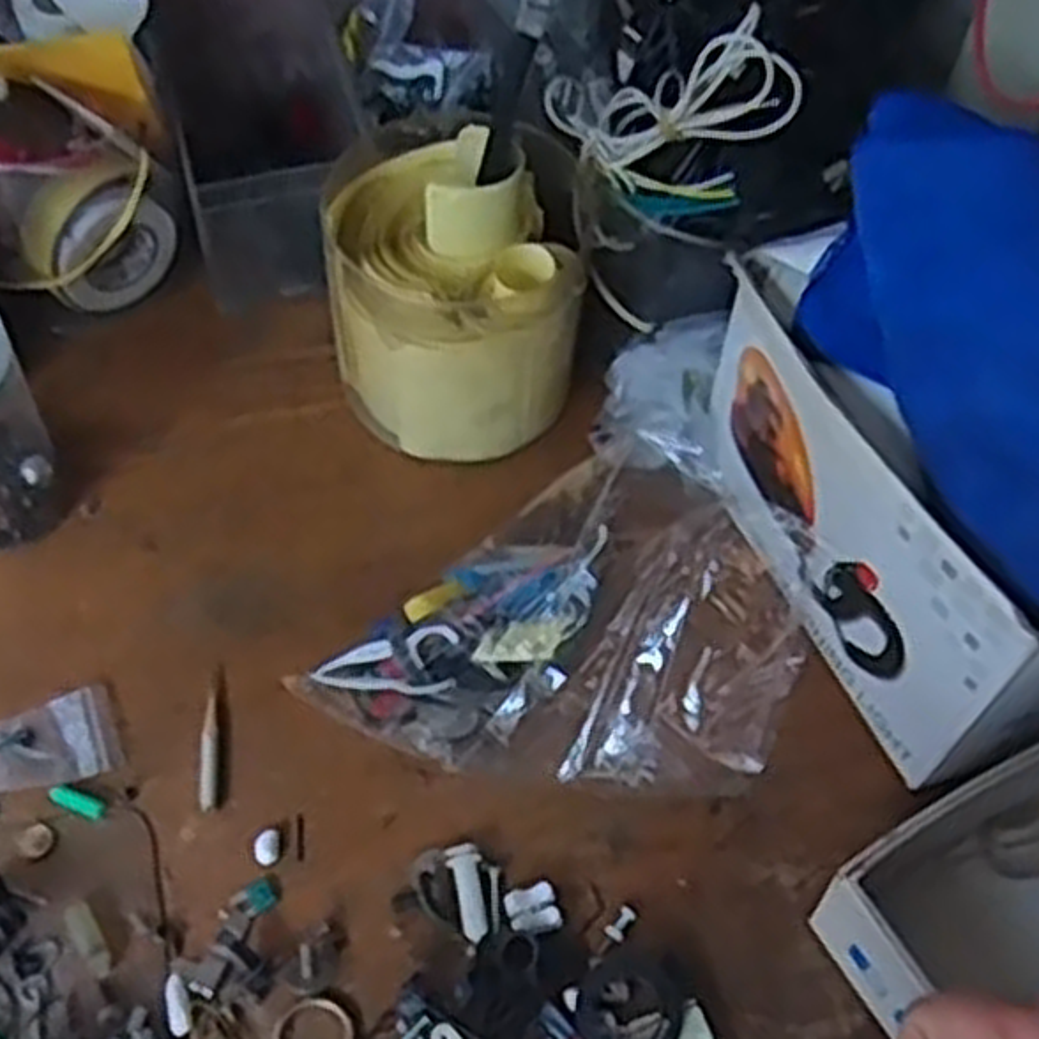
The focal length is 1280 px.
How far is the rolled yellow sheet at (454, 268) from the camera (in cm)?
62.9
